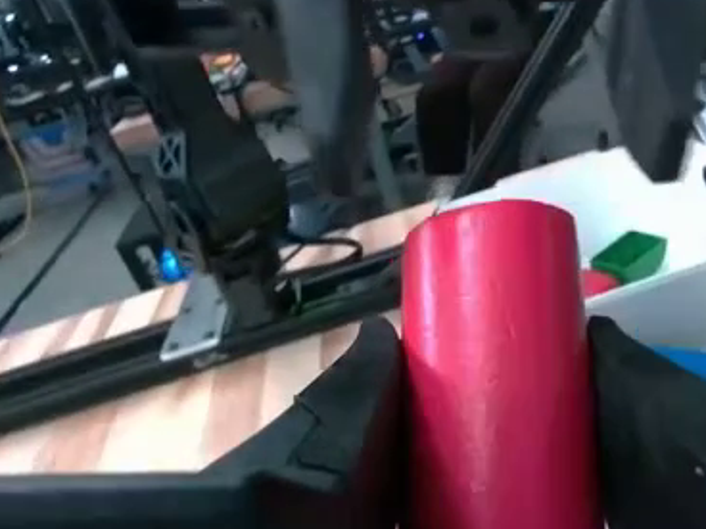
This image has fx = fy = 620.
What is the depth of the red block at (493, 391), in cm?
9.0
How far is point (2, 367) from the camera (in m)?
0.598
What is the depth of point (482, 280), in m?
0.089
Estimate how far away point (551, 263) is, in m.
0.091
